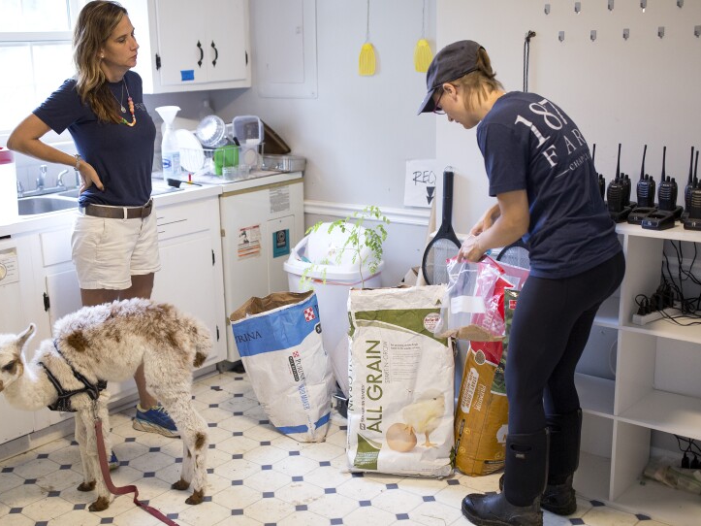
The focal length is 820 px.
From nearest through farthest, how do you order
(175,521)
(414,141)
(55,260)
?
1. (175,521)
2. (55,260)
3. (414,141)

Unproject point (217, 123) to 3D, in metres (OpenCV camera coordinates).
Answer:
(-0.67, -0.70, 4.13)

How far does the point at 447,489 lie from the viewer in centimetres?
292

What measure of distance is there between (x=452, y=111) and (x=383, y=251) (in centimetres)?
161

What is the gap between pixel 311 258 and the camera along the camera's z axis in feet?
12.2

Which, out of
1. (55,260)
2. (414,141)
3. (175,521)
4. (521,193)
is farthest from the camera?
(414,141)

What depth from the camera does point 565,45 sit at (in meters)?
2.95

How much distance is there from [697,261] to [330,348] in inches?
61.3

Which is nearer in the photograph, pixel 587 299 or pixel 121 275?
pixel 587 299

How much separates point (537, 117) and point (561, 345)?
2.19ft

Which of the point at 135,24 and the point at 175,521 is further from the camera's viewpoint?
the point at 135,24

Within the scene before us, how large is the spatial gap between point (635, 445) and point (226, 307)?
6.36 feet

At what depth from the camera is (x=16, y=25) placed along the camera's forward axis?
3.73 m

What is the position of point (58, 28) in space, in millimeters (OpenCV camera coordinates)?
(-1389, -1114, 3879)

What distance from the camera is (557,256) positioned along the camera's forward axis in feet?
7.68

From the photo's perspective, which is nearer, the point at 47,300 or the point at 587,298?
the point at 587,298

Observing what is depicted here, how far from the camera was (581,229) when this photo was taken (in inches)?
92.2

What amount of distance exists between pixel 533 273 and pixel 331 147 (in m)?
1.90

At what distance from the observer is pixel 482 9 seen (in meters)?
3.08

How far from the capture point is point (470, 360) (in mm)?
2933

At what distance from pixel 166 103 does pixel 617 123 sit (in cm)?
232

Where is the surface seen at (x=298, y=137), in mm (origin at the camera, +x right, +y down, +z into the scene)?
(-268, -643, 4205)

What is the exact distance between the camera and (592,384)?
3.04 meters
